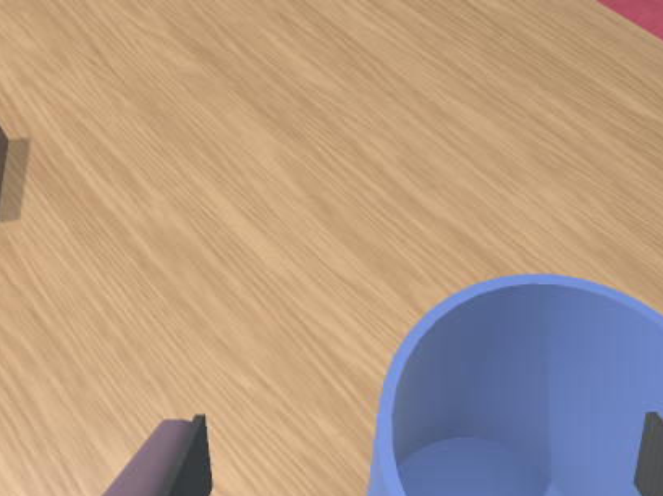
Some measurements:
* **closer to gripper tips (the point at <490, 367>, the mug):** point at <490, 367>
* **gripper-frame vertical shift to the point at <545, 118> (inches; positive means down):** -1.1
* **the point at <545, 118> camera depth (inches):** 13.9
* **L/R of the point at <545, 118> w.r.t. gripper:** right
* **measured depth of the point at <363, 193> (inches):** 12.4
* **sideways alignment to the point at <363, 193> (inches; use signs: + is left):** 0.5
